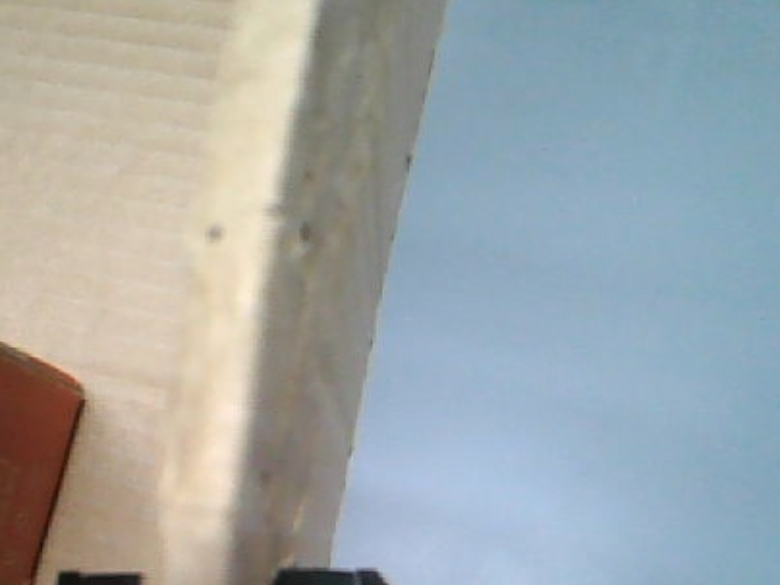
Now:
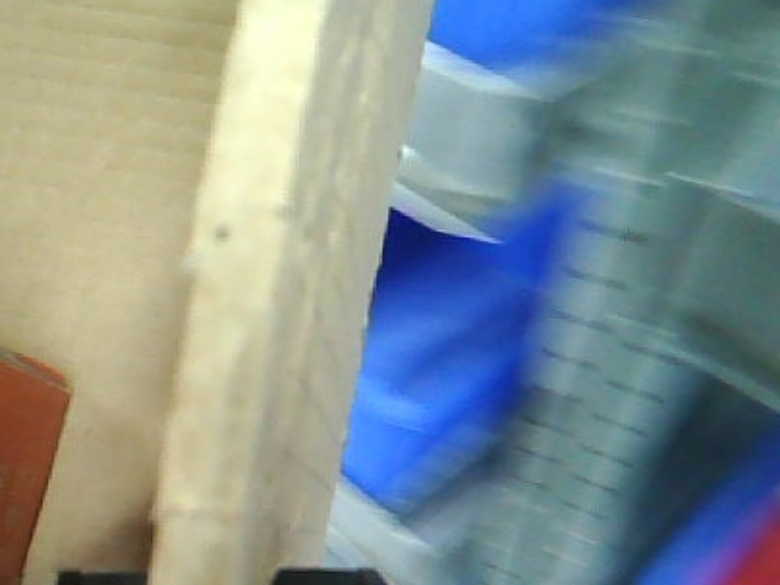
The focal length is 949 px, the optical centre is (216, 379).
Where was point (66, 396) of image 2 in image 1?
[78, 399]
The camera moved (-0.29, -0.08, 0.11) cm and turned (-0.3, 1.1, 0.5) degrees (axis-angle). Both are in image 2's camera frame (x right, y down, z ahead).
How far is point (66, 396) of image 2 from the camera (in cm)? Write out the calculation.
Same point in image 1: (78, 399)
Lens distortion: small
Without the rotation = (78, 399) rotated by (0.3, -1.1, -0.5) degrees = (60, 395)
Disparity in x = 60 - 66 = -6 px, too small to triangulate
Estimated depth ≈ 26.5 cm
